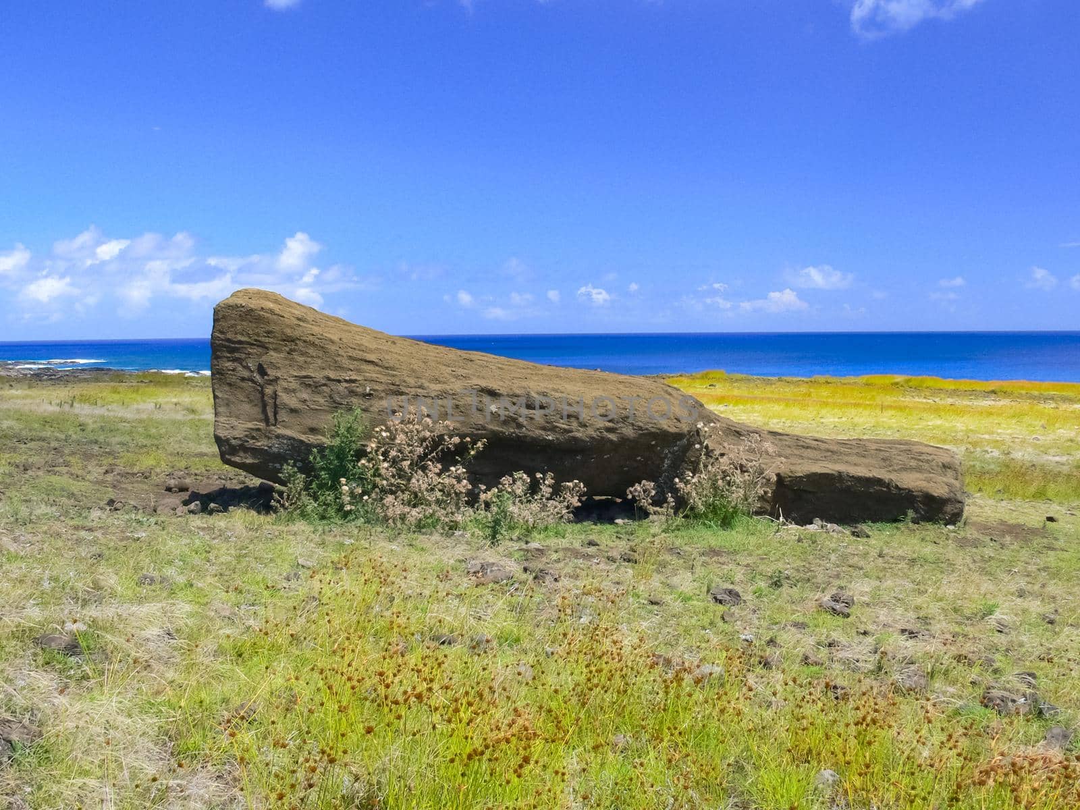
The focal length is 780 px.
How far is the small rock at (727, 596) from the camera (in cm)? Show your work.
Endpoints: (710, 595), (741, 598)
Actual size ≈ 27.9 cm
Apparent size = √((741 - 710)² + (598 - 595)²) = 31 px
Depth = focal length × actual size / apparent size = 780 × 27.9 / 31 = 702.0 cm
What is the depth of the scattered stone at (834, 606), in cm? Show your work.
Endpoints: (818, 602), (850, 615)
Actual size ≈ 29.4 cm
Apparent size = √((850 - 818)² + (615 - 602)²) = 35 px
Depth = focal length × actual size / apparent size = 780 × 29.4 / 35 = 655.2 cm
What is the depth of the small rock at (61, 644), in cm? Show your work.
Endpoints: (35, 640), (82, 652)
Actual size ≈ 27.9 cm
Apparent size = √((82 - 35)² + (652 - 640)²) = 49 px
Depth = focal length × actual size / apparent size = 780 × 27.9 / 49 = 444.1 cm
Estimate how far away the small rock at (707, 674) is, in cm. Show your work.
Endpoints: (692, 679), (721, 667)
Actual size ≈ 18.9 cm
Apparent size = √((721 - 692)² + (679 - 667)²) = 31 px
Depth = focal length × actual size / apparent size = 780 × 18.9 / 31 = 475.5 cm
